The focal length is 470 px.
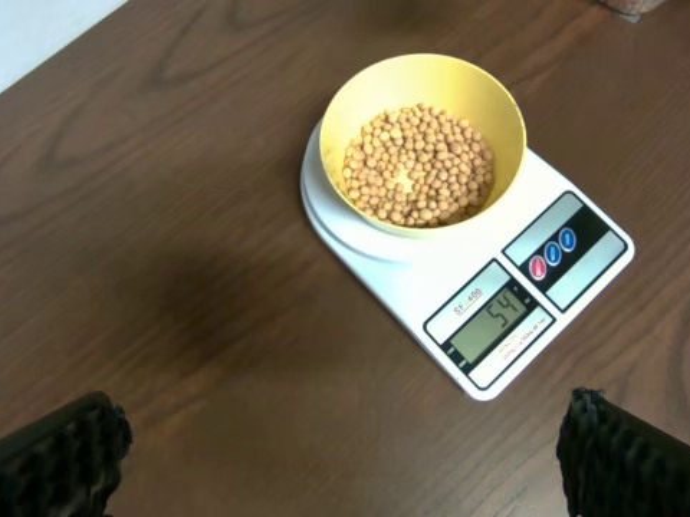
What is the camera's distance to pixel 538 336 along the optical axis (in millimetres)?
291

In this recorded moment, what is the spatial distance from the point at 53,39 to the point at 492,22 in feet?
1.304

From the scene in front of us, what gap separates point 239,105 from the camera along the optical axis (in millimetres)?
396

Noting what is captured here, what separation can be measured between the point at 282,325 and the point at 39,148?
273 mm

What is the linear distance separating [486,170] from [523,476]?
190 mm

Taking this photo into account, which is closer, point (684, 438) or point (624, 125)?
point (684, 438)

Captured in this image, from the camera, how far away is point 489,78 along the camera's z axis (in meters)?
0.283

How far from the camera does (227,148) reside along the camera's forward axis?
38.2 centimetres

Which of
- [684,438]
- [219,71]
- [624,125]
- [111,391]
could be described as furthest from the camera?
[219,71]

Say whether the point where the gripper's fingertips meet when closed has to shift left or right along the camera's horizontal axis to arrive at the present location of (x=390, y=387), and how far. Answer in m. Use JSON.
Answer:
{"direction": "right", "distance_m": 0.030}

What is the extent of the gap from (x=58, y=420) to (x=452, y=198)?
25.2 cm

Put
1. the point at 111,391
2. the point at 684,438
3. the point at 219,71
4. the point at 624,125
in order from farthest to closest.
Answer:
the point at 219,71, the point at 624,125, the point at 111,391, the point at 684,438

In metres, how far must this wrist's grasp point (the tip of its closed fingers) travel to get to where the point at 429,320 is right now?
0.208

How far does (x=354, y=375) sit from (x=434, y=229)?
0.109m

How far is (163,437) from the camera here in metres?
0.306

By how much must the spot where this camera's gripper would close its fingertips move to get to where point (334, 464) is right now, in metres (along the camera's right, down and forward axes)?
(-0.006, 0.095, 0.195)

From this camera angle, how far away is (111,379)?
323 mm

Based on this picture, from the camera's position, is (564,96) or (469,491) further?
(564,96)

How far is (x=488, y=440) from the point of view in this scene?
28.6 centimetres

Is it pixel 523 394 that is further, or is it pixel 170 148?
pixel 170 148

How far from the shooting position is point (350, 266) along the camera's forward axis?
0.319 m

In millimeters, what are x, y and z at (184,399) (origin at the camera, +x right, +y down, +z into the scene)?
(-108, 95, 313)

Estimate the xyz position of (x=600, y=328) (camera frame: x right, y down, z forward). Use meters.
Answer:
(0.167, 0.046, 0.304)

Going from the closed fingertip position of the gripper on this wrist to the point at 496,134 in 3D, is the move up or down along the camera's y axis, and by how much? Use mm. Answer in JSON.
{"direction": "up", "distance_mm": 112}

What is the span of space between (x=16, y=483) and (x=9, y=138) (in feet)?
1.454

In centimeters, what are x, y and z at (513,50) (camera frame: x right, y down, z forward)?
(14.2, -17.5, 39.1)

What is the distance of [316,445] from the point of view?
0.295m
